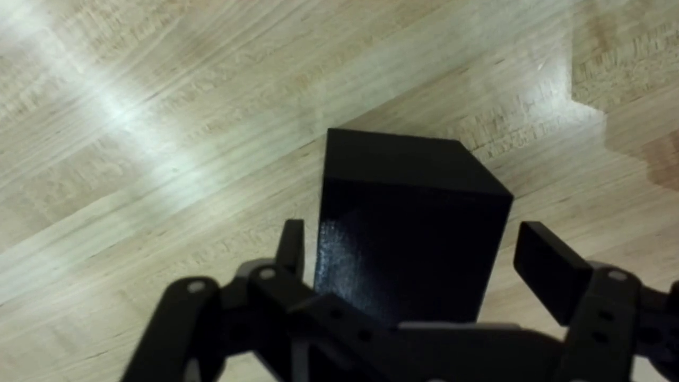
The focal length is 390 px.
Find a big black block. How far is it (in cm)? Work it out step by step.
Position in the image: (416, 203)
Endpoints: (319, 222), (499, 240)
Apparent size = √((499 - 319)² + (240 - 222)²) = 181 px
Actual size ≈ 6.3 cm
Depth = focal length · actual size / apparent size = 390 · 6.3 / 181 = 13.6 cm
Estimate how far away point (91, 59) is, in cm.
18.5
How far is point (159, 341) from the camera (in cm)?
8.6
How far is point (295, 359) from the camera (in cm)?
9.6
